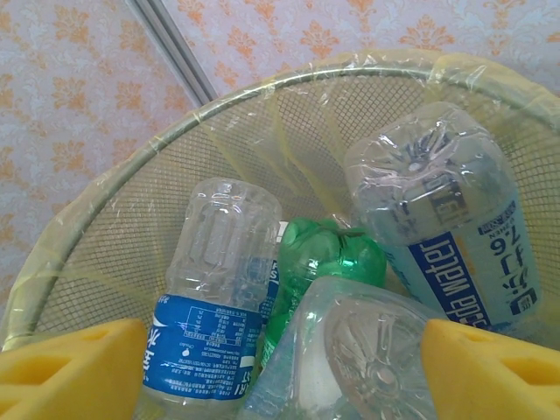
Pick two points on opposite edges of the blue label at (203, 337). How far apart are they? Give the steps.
Actual size: about 4.5 cm
Edge pixels: (192, 397), (210, 304)
Size in pixels = sqrt((210 - 192)^2 + (397 - 304)^2) = 95 px
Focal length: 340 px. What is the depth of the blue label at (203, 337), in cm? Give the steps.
Depth = focal length * actual size / size in pixels = 340 * 4.5 / 95 = 16.1 cm
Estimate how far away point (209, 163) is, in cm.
23.1
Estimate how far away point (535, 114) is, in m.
0.17
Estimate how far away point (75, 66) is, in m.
0.50
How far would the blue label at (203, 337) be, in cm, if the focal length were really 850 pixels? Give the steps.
Depth = focal length * actual size / size in pixels = 850 * 4.5 / 95 = 40.3 cm
